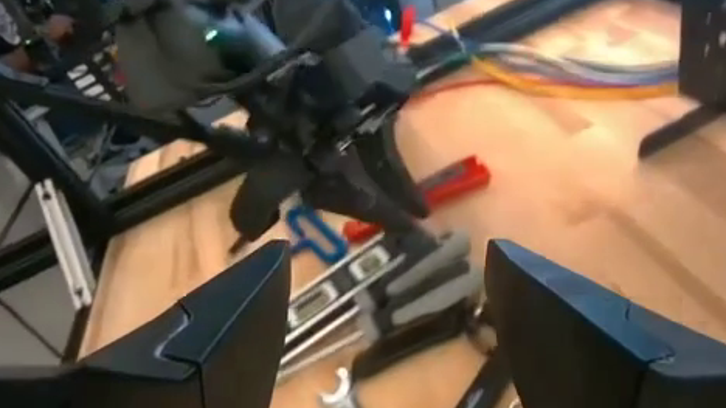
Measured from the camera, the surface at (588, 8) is 613 mm away.
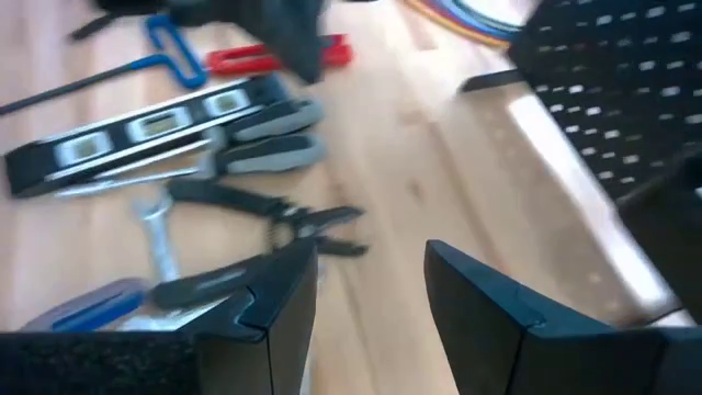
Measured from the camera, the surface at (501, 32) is 421 mm away.
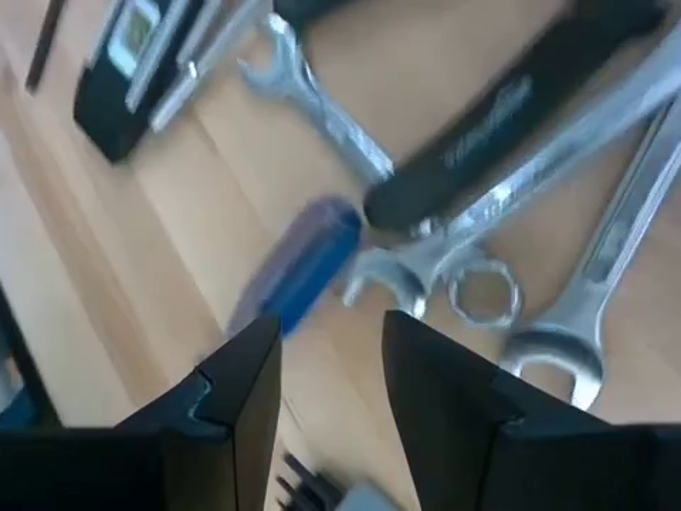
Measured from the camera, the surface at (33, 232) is 255 mm away.
